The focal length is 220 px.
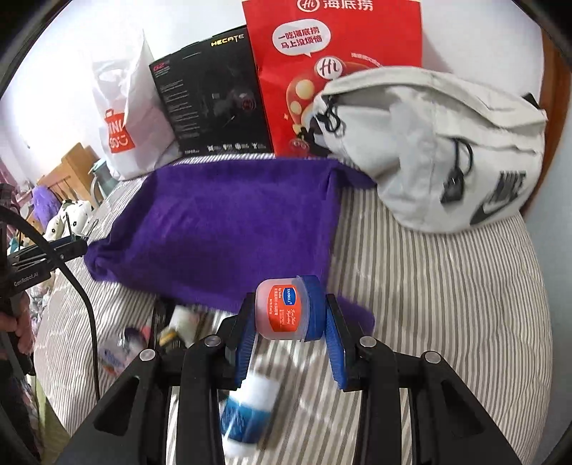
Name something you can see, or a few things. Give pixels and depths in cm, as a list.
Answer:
- small lip-balm jar (285, 311): 10.6 cm
- blue-and-white tube (246, 411): 12.3 cm

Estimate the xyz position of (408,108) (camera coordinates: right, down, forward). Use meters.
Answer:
(0.101, -0.114, 0.143)

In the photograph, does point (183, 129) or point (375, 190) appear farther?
point (183, 129)

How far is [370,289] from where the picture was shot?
20.6 centimetres

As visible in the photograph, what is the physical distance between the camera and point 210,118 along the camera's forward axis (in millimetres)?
333

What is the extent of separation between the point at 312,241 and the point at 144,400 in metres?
0.22

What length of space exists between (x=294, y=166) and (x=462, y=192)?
0.696 ft

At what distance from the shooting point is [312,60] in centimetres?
20.9

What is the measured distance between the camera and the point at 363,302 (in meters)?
0.20

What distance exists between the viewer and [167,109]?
0.32 meters

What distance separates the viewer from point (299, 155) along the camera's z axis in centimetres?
34.1

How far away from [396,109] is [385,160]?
0.191 ft

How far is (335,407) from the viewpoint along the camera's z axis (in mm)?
144

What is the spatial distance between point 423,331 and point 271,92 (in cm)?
35.3

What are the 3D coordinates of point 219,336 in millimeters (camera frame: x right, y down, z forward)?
(-29, 38, 80)

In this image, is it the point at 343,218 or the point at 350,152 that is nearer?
the point at 350,152

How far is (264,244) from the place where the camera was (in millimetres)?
250

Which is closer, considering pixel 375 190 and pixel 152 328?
pixel 152 328
